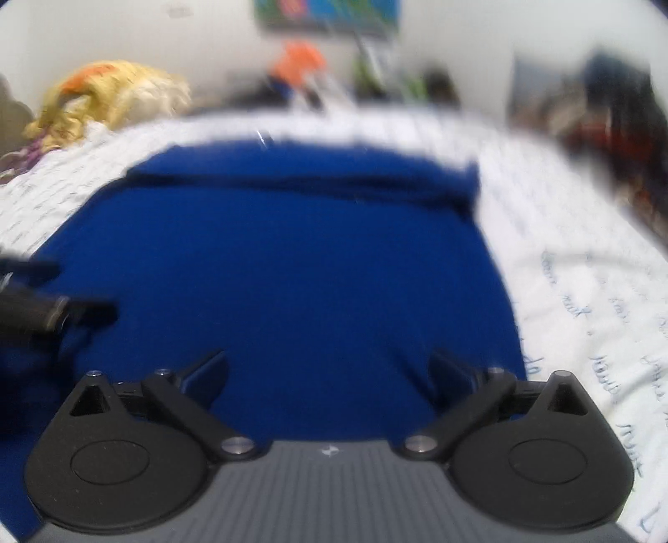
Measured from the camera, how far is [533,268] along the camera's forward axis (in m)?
0.242

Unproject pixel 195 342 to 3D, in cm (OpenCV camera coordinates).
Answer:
(-7.3, 3.2, 15.4)

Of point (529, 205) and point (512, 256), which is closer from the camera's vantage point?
point (512, 256)

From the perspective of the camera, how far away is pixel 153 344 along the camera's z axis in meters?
0.149

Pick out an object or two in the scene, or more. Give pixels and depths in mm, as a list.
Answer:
- sweater (283, 259): 210 mm

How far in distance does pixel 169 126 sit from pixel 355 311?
34.23 inches

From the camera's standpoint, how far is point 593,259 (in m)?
0.264

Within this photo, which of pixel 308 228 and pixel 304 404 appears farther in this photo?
pixel 308 228

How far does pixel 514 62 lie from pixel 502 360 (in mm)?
2650

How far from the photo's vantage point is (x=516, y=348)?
0.168m

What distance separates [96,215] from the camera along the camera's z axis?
11.36 inches

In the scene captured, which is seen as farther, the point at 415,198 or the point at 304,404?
the point at 415,198

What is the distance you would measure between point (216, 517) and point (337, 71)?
269.7 centimetres

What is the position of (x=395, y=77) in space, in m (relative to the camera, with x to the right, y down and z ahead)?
(0.519, -1.669, 2.118)

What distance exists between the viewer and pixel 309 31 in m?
1.827

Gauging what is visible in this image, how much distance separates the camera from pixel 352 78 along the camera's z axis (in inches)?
85.60

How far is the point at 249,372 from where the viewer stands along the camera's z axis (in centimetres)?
14.4

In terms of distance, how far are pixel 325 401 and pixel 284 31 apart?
2.542 meters
